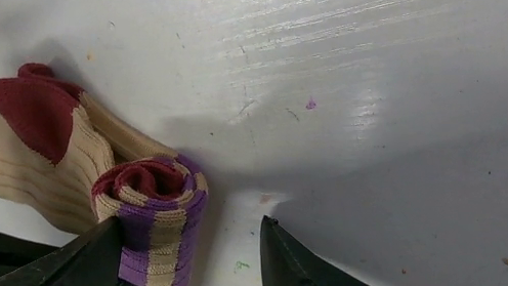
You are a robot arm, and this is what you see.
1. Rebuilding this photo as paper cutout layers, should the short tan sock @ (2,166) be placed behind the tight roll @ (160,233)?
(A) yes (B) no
A
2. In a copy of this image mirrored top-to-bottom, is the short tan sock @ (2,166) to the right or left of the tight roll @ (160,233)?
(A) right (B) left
B
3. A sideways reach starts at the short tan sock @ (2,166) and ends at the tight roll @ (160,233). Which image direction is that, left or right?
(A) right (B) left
A
